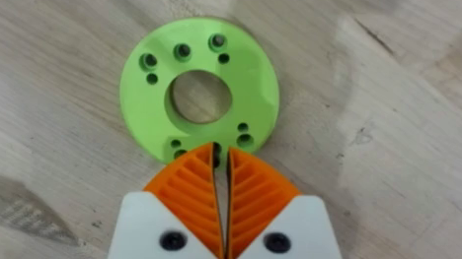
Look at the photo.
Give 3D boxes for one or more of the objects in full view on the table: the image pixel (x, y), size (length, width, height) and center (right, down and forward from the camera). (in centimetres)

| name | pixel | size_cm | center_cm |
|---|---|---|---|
| green plastic ring | [217, 46] | [8.6, 7.7, 1.9] | [-1.8, -2.3, 20.7] |

